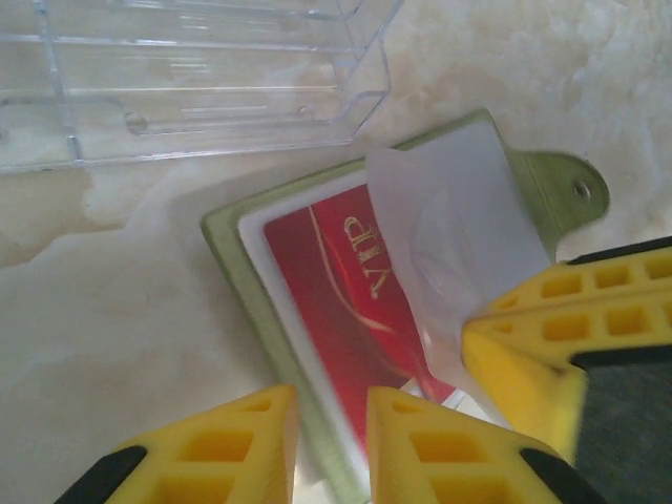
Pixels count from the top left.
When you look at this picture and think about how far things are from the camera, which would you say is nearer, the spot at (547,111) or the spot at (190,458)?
spot at (190,458)
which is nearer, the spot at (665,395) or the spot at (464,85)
spot at (665,395)
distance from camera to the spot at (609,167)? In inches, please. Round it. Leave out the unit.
10
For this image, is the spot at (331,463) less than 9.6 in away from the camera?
Yes.
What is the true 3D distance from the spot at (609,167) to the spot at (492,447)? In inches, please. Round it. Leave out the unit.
10
